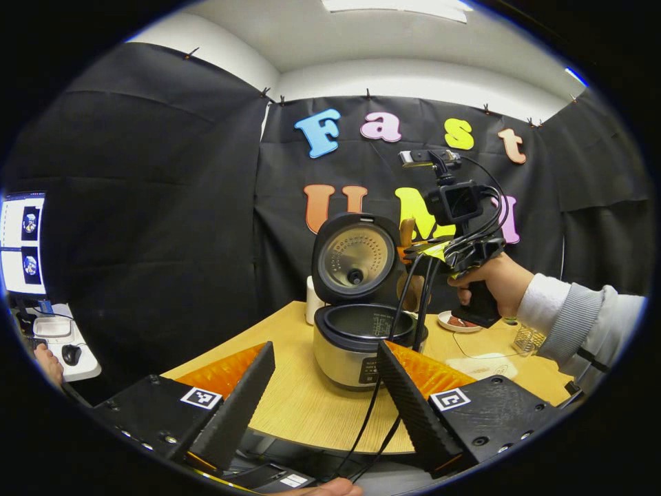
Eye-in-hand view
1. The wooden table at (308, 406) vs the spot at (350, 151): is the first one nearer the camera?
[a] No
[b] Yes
[b] Yes
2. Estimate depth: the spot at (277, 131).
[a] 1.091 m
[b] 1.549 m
[a] 1.091 m
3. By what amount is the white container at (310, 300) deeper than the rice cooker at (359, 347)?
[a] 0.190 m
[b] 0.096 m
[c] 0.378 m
[c] 0.378 m
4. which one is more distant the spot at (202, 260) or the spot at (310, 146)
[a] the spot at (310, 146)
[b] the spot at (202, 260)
[a] the spot at (310, 146)
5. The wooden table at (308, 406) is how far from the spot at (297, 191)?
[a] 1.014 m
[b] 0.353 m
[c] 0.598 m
[a] 1.014 m
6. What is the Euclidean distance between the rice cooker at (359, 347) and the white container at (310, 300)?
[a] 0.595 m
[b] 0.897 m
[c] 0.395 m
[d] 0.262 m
[c] 0.395 m
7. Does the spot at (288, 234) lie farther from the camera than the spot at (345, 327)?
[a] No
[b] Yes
[b] Yes
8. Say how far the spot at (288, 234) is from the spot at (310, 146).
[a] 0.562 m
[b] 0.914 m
[a] 0.562 m
